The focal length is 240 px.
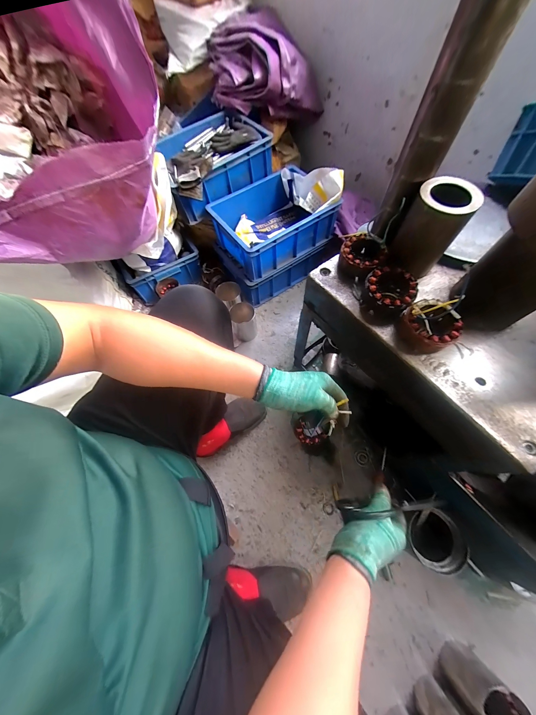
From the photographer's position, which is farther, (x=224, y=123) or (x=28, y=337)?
(x=224, y=123)

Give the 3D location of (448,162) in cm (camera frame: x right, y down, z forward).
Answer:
(58.2, -62.8, 75.9)

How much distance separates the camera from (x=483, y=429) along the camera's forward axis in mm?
342

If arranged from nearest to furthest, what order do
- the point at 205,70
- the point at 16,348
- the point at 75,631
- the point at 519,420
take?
the point at 75,631, the point at 16,348, the point at 519,420, the point at 205,70

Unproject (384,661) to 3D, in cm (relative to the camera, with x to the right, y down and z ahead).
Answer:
(27.2, 70.6, 54.8)

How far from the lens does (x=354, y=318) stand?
1.444ft

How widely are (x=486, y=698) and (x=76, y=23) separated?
143.0 cm

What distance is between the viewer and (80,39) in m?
0.425

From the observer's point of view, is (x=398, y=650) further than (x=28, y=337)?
Yes

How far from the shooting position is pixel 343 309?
457 mm

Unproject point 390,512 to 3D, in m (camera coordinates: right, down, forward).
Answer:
(0.182, 0.231, 0.350)

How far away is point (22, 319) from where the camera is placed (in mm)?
229

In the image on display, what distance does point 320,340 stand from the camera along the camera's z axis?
0.852 m

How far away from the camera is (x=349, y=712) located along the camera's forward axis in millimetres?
225

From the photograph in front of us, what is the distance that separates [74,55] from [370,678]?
1.463m

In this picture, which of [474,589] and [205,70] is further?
[205,70]

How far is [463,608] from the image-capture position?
0.586 metres

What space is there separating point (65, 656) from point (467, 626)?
0.875m

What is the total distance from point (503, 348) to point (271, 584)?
0.704 metres

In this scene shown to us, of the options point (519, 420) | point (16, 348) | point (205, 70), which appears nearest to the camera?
point (16, 348)

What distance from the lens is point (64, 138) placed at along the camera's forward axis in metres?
0.516

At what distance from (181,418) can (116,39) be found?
65.0cm

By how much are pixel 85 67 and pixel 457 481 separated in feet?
3.705
